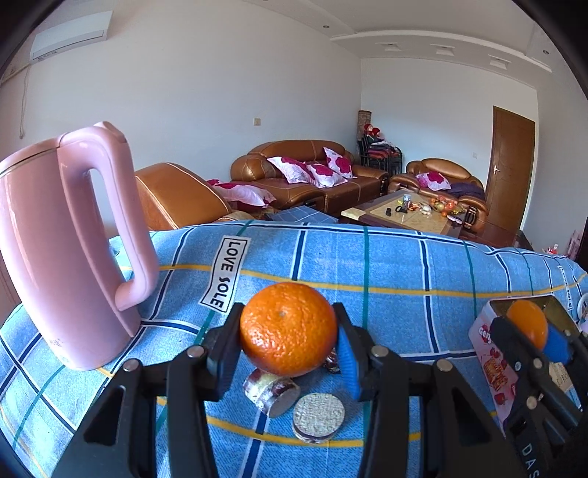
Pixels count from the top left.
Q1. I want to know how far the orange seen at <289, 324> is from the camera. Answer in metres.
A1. 0.089 m

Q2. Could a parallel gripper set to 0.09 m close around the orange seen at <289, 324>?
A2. Yes

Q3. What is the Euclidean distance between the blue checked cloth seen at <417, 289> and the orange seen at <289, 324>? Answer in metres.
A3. 0.204 m

